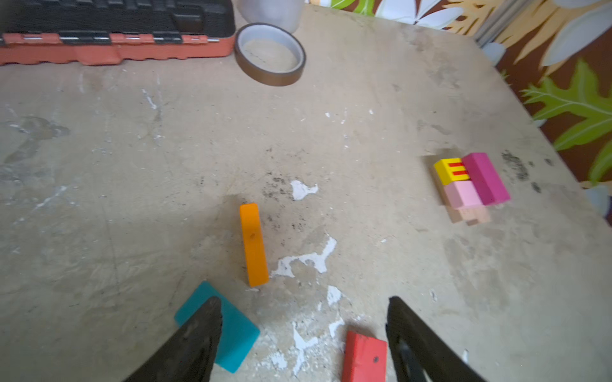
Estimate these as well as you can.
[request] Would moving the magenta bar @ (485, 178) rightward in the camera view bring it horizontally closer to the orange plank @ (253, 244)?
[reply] no
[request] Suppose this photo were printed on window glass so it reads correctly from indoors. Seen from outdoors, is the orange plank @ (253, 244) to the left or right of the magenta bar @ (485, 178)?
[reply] right
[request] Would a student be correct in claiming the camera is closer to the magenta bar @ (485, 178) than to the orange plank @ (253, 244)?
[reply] no
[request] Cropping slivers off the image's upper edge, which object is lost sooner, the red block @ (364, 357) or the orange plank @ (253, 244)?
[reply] the orange plank
